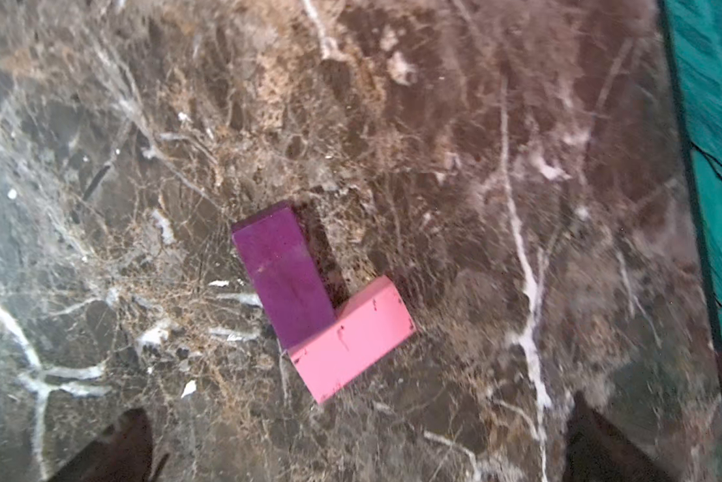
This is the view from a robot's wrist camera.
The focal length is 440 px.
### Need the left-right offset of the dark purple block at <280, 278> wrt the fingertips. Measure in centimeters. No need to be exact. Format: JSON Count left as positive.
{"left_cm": 4}

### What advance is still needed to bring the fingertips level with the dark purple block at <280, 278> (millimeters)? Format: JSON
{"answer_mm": 99}

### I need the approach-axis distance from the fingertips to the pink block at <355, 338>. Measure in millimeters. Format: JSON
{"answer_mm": 100}

